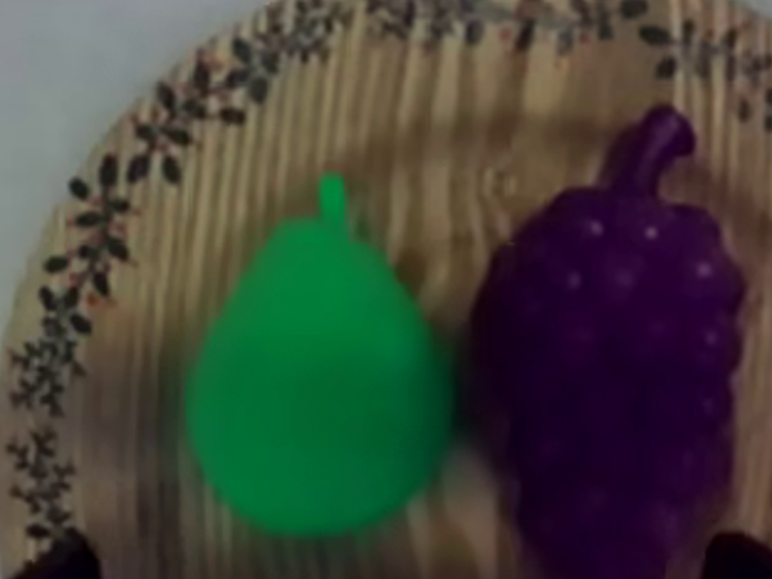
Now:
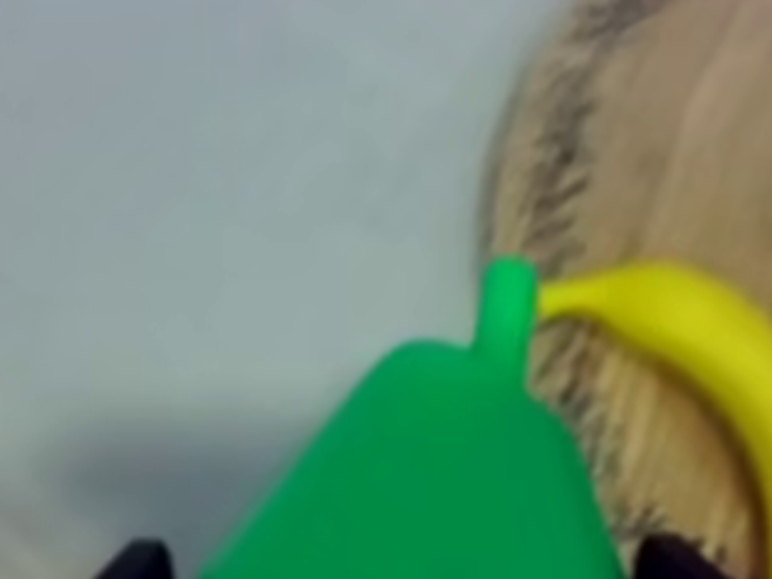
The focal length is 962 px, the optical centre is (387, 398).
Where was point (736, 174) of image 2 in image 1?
hidden
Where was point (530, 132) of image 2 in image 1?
[16, 531]
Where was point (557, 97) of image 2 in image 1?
[27, 480]
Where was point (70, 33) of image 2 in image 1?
out of view
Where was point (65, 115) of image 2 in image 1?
out of view
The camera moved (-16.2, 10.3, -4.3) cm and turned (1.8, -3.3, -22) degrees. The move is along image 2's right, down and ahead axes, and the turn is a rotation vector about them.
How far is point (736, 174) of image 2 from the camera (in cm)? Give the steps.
Match in image 1: hidden, so can't triangulate
Depth ≈ 33.2 cm
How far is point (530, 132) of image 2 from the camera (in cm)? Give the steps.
Match in image 1: (16, 531)
Lens distortion: too large to triangulate
Depth ≈ 33.4 cm
